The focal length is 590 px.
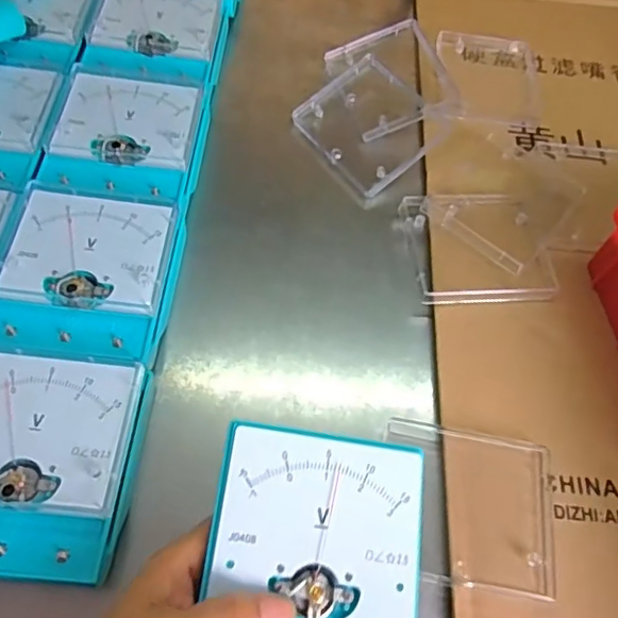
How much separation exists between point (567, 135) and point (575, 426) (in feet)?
0.836

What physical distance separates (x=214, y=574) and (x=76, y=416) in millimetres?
117

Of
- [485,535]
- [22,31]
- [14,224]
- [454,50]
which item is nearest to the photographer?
[485,535]

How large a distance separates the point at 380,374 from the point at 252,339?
0.283 feet

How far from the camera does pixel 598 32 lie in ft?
1.821

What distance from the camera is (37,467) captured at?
30.3 cm

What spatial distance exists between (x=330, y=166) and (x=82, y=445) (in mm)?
279

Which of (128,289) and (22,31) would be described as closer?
(128,289)

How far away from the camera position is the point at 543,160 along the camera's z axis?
46.5cm

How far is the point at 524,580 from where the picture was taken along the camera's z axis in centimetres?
31.9

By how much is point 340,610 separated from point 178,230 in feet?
0.810

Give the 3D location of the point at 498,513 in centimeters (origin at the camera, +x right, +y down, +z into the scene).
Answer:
(10.7, 11.6, 33.7)

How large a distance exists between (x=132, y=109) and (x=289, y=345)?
21.0cm

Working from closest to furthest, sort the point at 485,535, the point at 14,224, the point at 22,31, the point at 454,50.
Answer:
1. the point at 485,535
2. the point at 14,224
3. the point at 22,31
4. the point at 454,50

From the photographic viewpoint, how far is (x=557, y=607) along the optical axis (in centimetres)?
31.4

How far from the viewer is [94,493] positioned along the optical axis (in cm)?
29.7

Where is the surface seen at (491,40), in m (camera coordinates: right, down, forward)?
(0.167, -0.244, 0.537)

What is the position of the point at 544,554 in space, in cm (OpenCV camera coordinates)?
(12.9, 13.5, 32.7)

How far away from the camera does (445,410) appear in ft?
1.206

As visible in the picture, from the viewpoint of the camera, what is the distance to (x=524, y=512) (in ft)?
1.110

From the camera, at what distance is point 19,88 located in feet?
1.393

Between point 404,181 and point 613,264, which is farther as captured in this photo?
point 404,181

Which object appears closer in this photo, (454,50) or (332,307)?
(332,307)
